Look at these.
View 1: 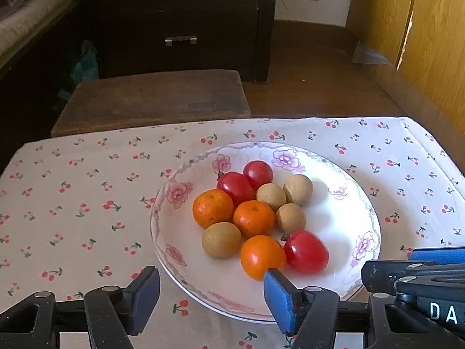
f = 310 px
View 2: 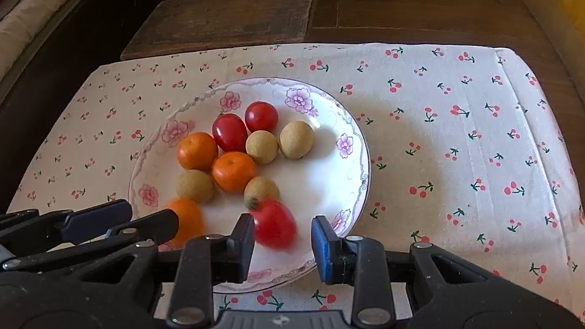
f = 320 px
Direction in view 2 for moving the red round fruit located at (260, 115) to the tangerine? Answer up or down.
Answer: Down
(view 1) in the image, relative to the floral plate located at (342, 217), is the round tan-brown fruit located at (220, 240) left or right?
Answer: Left
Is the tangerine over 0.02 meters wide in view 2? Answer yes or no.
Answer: Yes
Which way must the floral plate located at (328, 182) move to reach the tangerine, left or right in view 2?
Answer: Left
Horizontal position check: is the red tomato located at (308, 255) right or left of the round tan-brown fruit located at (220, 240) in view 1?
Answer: Right
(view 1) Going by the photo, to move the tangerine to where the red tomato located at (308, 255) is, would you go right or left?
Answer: Right
